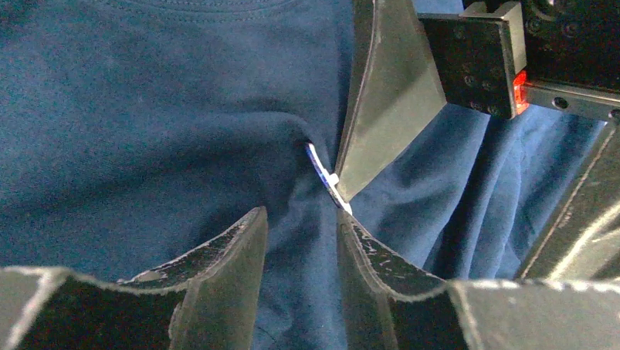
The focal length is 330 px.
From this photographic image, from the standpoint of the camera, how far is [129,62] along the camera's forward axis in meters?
0.125

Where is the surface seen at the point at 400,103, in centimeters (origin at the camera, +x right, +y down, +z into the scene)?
(4.3, -3.4, 15.8)

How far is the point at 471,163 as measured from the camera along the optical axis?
20.6 cm

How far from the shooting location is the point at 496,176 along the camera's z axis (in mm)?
229

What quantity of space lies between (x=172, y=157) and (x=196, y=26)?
5.5 cm

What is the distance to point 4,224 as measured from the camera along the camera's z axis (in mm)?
107

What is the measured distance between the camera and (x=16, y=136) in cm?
10.8

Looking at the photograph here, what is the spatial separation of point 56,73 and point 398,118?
138 mm

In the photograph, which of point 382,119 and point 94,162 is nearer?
point 94,162

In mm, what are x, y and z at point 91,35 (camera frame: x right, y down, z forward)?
(-77, -49, 117)

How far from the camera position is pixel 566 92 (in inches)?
5.00

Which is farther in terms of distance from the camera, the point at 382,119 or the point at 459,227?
the point at 459,227

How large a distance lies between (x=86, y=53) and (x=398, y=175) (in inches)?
6.25

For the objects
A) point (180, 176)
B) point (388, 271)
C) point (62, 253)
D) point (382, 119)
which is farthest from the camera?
point (382, 119)

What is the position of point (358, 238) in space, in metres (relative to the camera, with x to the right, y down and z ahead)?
(0.015, 0.020, 0.104)

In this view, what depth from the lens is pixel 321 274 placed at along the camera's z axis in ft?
0.595

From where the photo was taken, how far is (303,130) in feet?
0.553

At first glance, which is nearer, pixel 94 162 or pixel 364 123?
pixel 94 162

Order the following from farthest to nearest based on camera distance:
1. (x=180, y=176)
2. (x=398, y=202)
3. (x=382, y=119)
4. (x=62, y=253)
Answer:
1. (x=398, y=202)
2. (x=382, y=119)
3. (x=180, y=176)
4. (x=62, y=253)

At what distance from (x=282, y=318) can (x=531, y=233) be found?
0.243 metres

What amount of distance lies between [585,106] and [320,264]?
5.38 inches

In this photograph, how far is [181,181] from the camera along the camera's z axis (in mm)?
138
